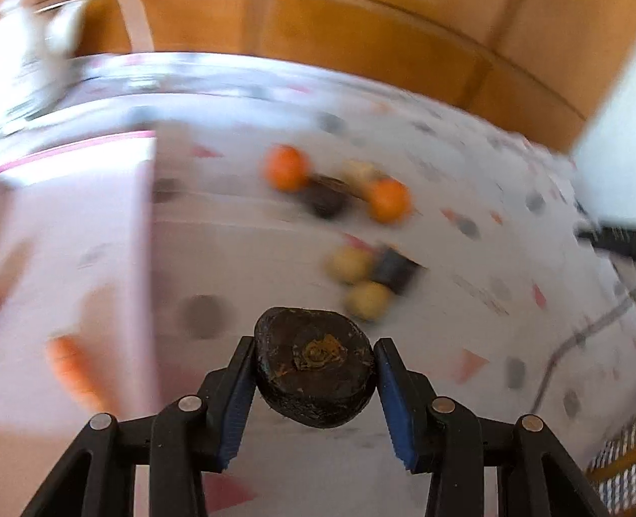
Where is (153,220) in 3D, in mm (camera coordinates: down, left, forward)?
(-30, 126, 212)

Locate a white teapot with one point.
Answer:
[18, 59]

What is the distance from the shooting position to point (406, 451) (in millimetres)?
66

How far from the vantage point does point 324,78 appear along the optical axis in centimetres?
41.6

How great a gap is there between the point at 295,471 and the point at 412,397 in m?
0.106

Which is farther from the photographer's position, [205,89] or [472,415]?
[205,89]

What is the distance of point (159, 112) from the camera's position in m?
0.276

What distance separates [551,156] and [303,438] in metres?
0.644

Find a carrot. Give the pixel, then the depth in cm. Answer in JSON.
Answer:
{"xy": [75, 372], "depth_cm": 12.1}

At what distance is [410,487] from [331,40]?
537 millimetres

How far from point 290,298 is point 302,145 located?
192mm

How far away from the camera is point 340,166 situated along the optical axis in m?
0.318

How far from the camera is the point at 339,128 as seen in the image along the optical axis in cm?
35.7

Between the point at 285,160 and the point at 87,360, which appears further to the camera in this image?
the point at 285,160

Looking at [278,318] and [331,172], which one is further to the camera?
[331,172]

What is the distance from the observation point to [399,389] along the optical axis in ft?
0.270

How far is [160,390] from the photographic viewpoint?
0.482 feet

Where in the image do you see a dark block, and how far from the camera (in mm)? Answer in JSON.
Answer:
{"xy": [396, 271], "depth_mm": 210}

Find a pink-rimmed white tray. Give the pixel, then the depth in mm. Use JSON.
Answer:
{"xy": [66, 225], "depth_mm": 184}

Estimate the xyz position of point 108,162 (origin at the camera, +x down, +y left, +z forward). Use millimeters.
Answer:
(-89, 192, 227)

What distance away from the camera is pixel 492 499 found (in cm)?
13.5
